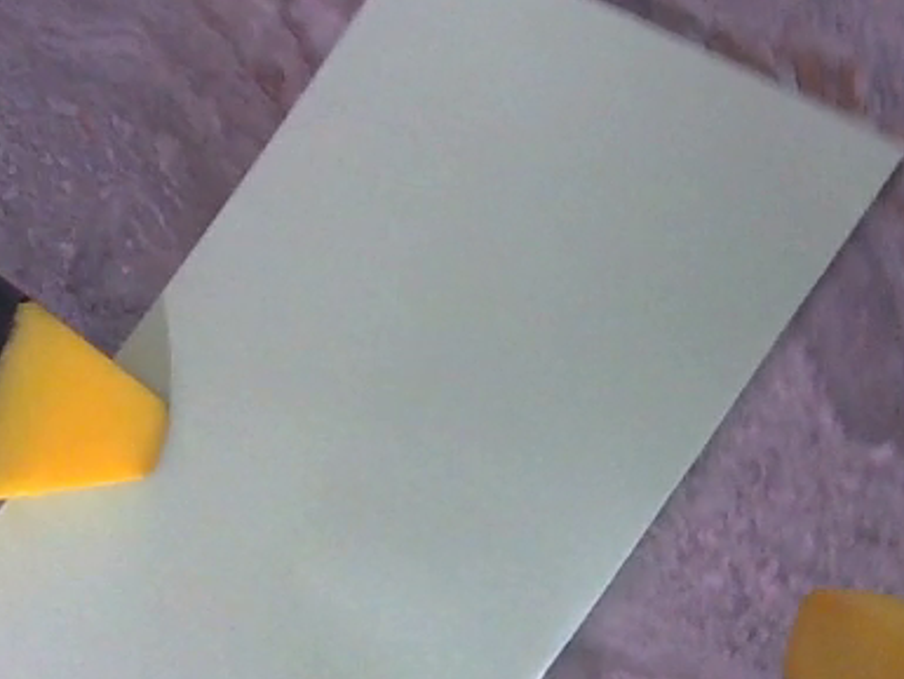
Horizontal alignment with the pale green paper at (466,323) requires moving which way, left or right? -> Right.
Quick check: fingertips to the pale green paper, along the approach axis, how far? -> 9.2 cm.
